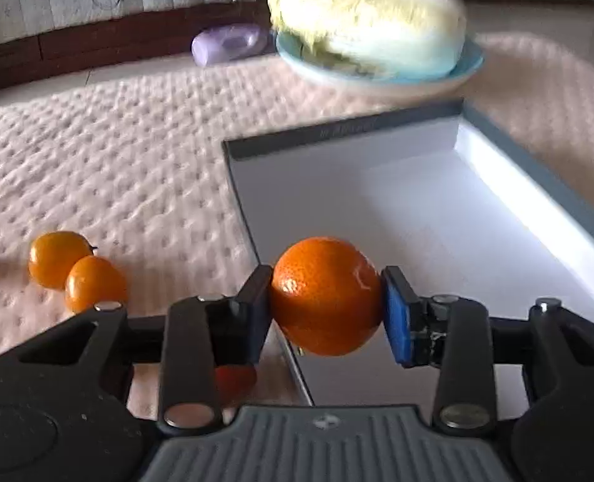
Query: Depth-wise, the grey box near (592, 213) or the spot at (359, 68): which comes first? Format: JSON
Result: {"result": "grey box near (592, 213)"}
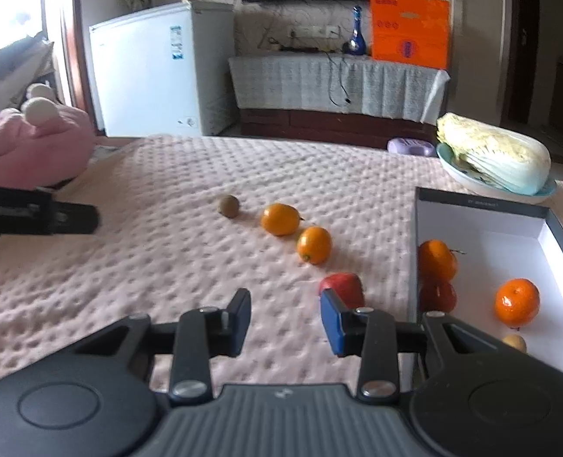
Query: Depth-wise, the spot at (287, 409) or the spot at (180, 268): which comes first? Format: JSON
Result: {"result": "spot at (287, 409)"}
